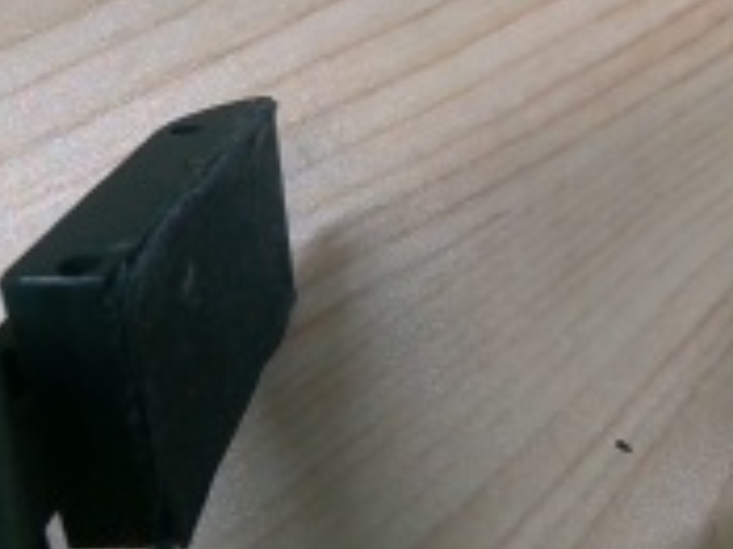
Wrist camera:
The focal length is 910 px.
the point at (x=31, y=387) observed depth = 7 centimeters
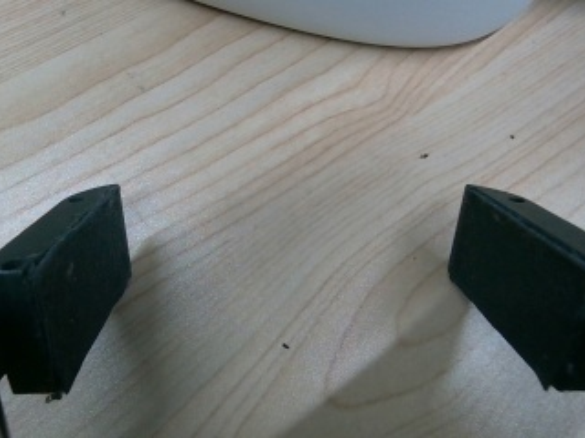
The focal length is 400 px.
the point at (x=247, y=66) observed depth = 13 centimeters
